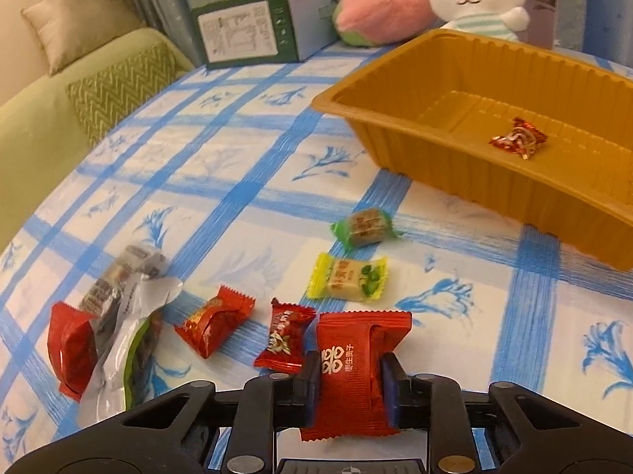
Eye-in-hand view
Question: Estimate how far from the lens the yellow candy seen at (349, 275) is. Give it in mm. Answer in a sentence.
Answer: The yellow candy seen at (349, 275) is at a depth of 205 millimetres.

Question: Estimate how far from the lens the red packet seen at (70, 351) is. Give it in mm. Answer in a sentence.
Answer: The red packet seen at (70, 351) is at a depth of 170 millimetres.

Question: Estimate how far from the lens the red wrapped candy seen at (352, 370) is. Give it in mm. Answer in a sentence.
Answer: The red wrapped candy seen at (352, 370) is at a depth of 130 millimetres.

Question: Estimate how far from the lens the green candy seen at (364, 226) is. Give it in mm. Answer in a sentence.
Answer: The green candy seen at (364, 226) is at a depth of 224 millimetres.

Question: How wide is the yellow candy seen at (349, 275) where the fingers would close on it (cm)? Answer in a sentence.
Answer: To fit around the yellow candy seen at (349, 275), the fingers should spread 2.4 centimetres.

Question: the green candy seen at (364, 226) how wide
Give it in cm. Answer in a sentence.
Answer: Side to side, the width of the green candy seen at (364, 226) is about 2.4 centimetres.

